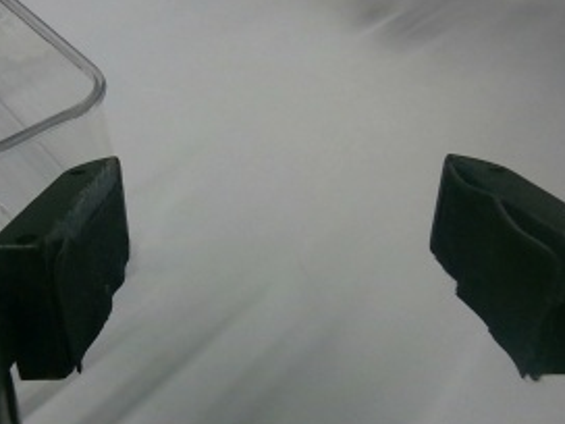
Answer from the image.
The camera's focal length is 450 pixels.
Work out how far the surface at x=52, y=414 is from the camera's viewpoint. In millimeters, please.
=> 131 mm
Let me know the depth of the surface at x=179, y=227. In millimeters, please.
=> 175 mm
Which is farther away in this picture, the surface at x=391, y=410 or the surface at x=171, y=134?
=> the surface at x=171, y=134
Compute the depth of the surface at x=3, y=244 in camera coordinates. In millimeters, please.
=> 66 mm
